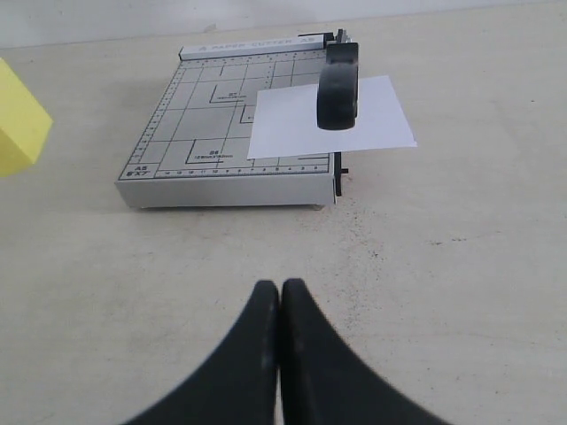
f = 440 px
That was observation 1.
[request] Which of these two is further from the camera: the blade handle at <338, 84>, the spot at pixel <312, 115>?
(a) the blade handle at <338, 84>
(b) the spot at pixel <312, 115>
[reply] b
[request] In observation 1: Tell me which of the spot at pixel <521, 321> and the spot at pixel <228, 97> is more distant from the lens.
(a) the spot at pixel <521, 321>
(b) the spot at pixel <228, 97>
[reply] b
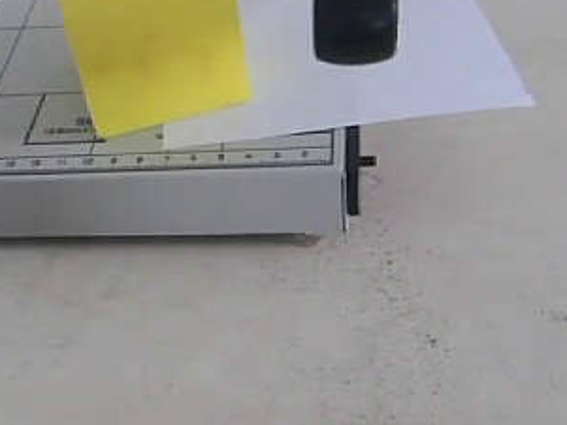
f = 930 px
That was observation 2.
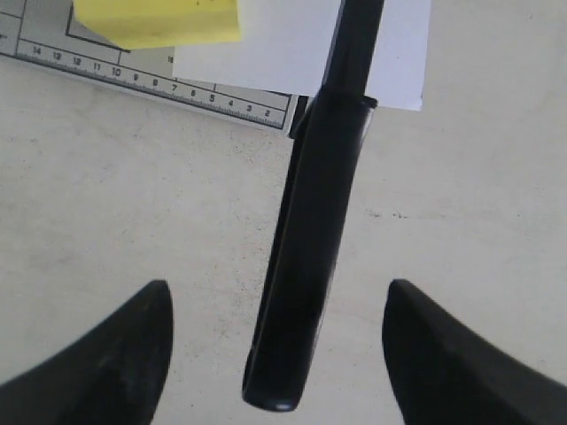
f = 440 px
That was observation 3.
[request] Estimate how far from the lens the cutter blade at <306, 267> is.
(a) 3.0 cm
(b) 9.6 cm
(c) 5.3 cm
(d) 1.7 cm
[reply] b
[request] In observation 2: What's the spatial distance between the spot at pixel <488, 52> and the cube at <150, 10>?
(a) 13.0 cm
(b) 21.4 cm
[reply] a
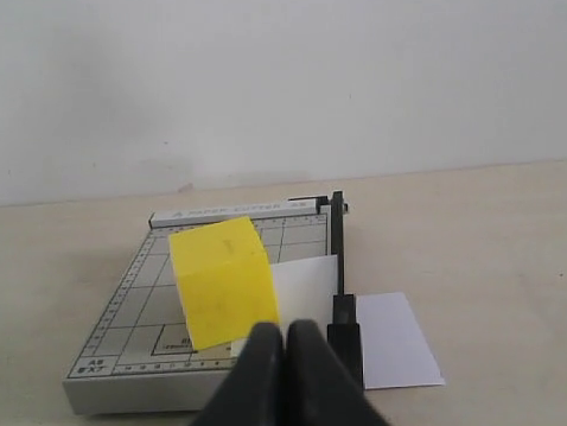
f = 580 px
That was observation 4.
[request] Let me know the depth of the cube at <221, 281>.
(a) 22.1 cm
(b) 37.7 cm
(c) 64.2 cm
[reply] b
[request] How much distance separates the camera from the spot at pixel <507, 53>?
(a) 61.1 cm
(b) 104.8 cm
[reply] a
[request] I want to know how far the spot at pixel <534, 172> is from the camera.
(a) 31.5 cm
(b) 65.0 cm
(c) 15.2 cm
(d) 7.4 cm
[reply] b
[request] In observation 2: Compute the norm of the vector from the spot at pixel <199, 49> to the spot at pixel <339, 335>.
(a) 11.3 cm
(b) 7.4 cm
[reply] a
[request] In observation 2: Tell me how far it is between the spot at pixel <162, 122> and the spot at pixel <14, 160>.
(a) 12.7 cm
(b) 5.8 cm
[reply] b
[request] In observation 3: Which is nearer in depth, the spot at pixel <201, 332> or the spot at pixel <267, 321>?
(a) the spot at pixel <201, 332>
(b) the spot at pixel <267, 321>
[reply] b
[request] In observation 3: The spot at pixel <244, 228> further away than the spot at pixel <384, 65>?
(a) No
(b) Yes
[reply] b
